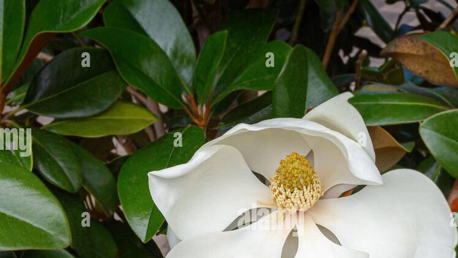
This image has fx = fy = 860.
Need the curved white petal at x=301, y=142's length. A rough figure will do.
Around 0.11 m long.
